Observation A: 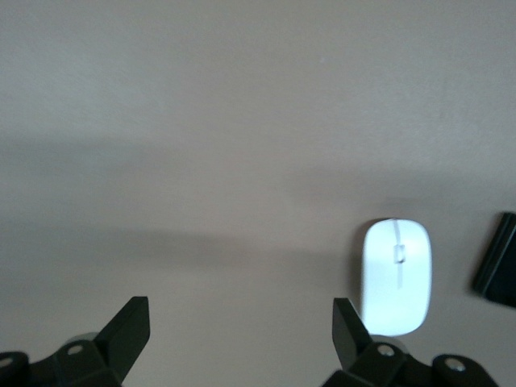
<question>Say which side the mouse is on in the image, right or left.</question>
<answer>Right</answer>
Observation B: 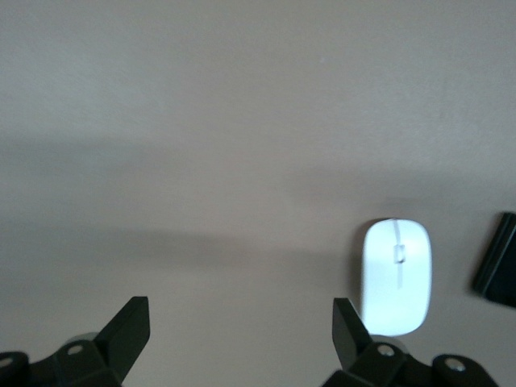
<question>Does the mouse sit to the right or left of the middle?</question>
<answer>Right</answer>
